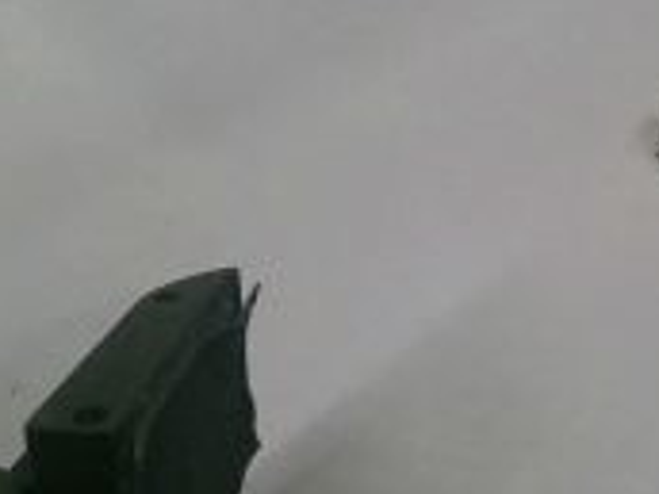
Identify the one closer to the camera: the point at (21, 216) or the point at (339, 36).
The point at (21, 216).
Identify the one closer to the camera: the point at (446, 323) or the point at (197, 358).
The point at (197, 358).
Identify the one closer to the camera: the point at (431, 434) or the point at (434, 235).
The point at (431, 434).
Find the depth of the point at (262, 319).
143 millimeters.
